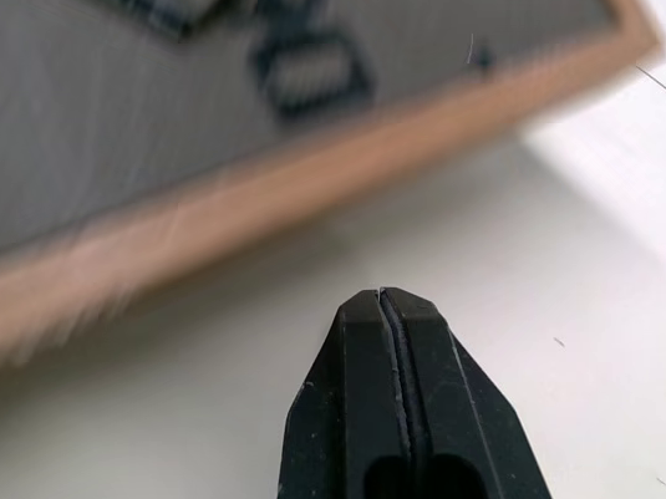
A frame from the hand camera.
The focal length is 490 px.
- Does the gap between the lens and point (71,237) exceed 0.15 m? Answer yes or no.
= No.
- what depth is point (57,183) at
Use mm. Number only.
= 77
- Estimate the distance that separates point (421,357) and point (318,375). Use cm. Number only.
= 1.5
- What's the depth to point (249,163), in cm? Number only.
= 8.7
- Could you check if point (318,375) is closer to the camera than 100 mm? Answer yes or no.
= Yes.
